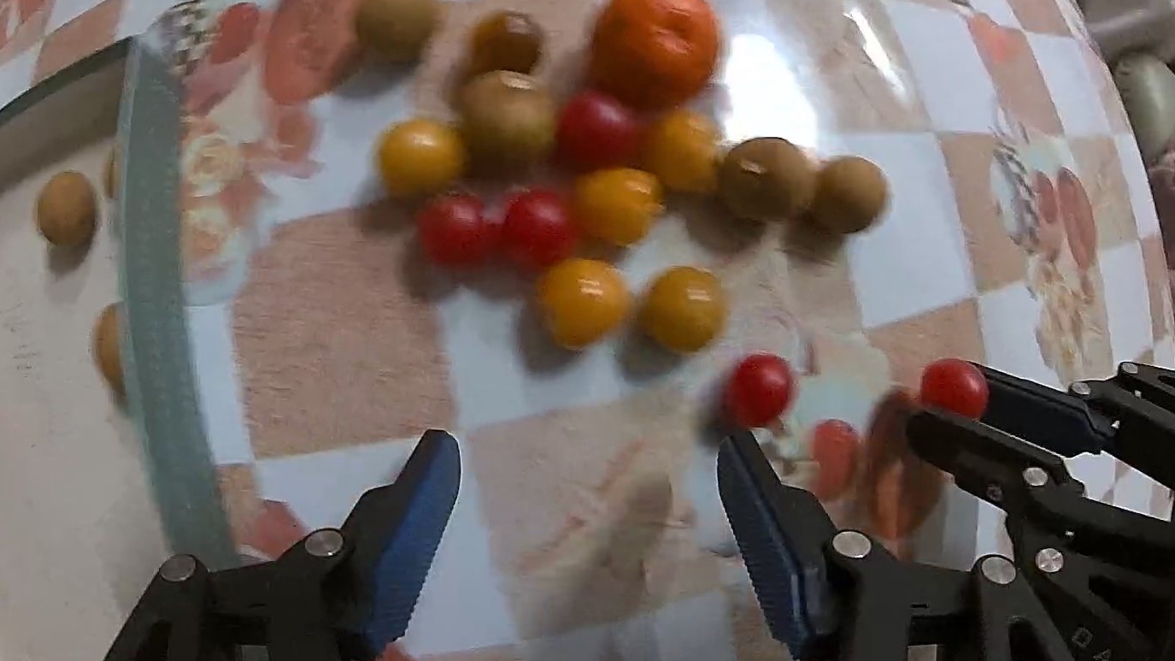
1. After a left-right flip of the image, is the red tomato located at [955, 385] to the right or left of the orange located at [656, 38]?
left
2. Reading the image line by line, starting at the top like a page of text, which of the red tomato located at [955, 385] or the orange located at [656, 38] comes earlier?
the orange
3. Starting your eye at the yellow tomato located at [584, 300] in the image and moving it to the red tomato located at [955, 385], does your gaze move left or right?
right
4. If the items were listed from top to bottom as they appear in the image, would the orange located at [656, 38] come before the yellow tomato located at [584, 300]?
yes
